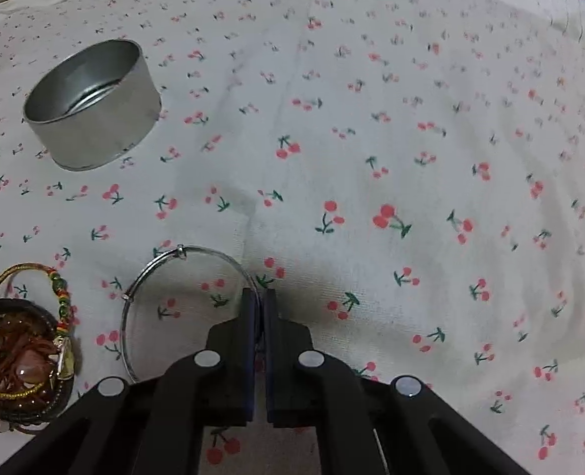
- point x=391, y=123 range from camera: 6.9 inches
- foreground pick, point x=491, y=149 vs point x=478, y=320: Point x=478, y=320
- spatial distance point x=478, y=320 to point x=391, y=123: 4.9 inches
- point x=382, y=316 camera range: 4.8 inches
